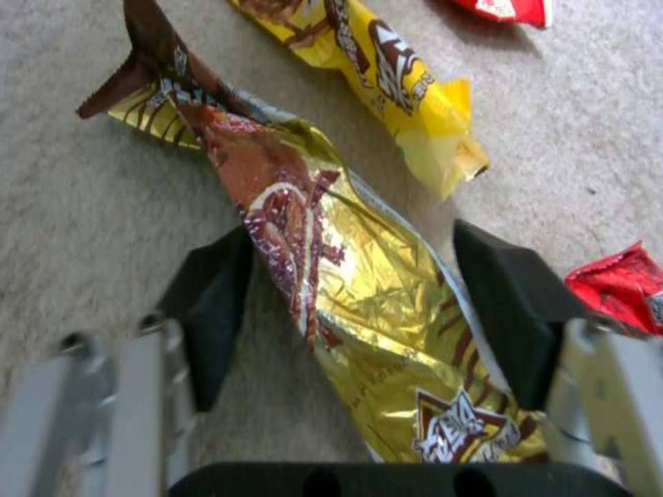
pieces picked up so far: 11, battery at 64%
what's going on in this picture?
a gripper's two dark fingers are on either side of a shiny gold and brown wrapper, with a yellow wrapper and bits of red wrapping nearby.

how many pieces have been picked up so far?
11 pieces have been picked up so far.

How far does the camera sit from the spot at pixel (215, 362)?
Roughly 9.0 cm from the viewpoint.

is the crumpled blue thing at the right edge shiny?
it's shiny, but red, not blue

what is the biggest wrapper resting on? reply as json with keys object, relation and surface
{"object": "biggest wrapper", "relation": "on", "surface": "rough greyish ground"}

Estimate the distance that separates the spot at pixel (477, 113) and the yellow wrapper at (387, 76).
Close to 9.8 cm.

